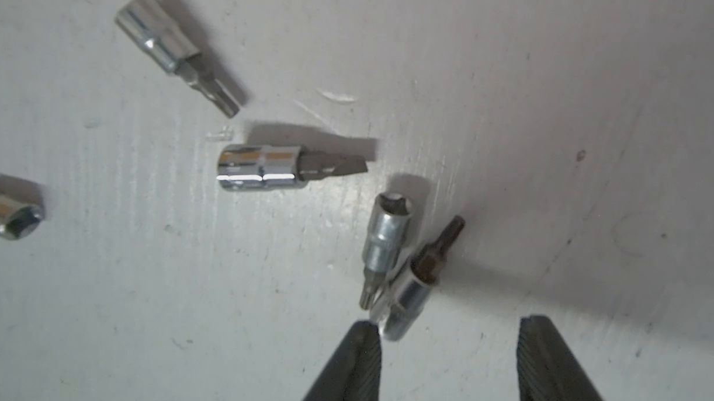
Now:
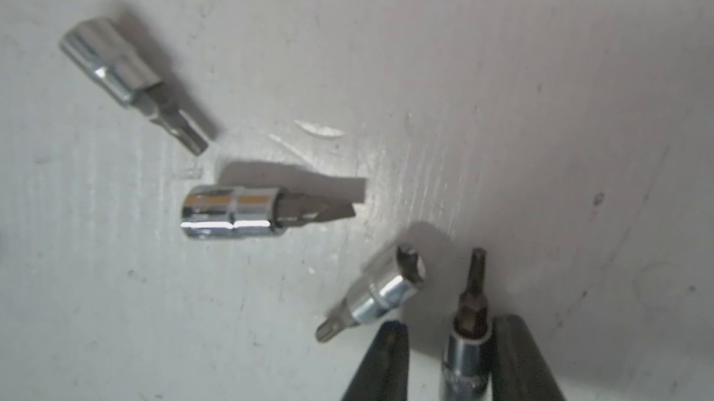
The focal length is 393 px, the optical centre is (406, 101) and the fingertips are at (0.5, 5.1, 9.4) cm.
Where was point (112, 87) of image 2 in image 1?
[159, 56]
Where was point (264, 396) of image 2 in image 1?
[285, 339]
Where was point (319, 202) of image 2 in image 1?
[337, 158]
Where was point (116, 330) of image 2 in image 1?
[153, 280]
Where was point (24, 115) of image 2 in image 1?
[77, 85]
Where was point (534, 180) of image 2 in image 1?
[524, 139]
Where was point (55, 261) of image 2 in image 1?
[100, 217]
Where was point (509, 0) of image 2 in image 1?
out of view
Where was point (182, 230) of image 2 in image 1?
[217, 184]
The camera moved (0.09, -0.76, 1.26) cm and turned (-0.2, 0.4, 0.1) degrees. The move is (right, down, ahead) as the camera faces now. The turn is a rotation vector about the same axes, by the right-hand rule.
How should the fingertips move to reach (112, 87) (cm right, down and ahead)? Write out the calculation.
In image 1: (159, 56)
Lens distortion: small
Without the rotation = (159, 56) rotated by (0.2, -0.4, -0.1) degrees = (155, 55)
Parallax in x = 155 - 112 = 43 px
Pixels from centre = 155 - 406 = -251 px
Depth = (focal length × move right - pixels from centre × move ahead) / parallax = (393 × 0.09 - (-251) × 1.26) / 43 = (35.37 - (-316.26)) / 43 = 351.63 / 43 = 8.2 cm
Right of the camera = (x - centre x) × depth / focal length = (112 - 406) × 8.2 / 393 = -6.1 cm
Down from the camera = (y - centre y) × depth / focal length = (87 - 101) × 8.2 / 393 = -0.3 cm
From the fingertips = (right, down, depth) - fingertips = (-6.1, -0.3, 8.2) - (0.5, 5.1, 9.4) = (-6.6, -5.4, -1.2) cm
Would closing now pinch that exact spot? no
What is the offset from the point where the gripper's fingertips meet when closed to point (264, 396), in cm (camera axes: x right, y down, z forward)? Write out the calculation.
In image 1: (285, 339)
Lens distortion: small
Without the rotation = (285, 339) rotated by (0.2, -0.4, -0.1) degrees = (283, 338)
Parallax in y = 338 - 396 = -58 px
Pixels from centre = 338 - 101 = 237 px
Depth = (focal length × move down - pixels from centre × move ahead) / parallax = (393 × (-0.76) - 237 × 1.26) / (-58) = (-298.68 - 298.62) / (-58) = -597.3 / (-58) = 10.3 cm
Right of the camera ≈ -3.8 cm
Down from the camera ≈ 7.2 cm
From the fingertips = (right, down, depth) - fingertips = (-3.8, 7.2, 10.3) - (0.5, 5.1, 9.4) = (-4.3, 2.1, 0.9) cm
Would closing now pinch that exact spot? no
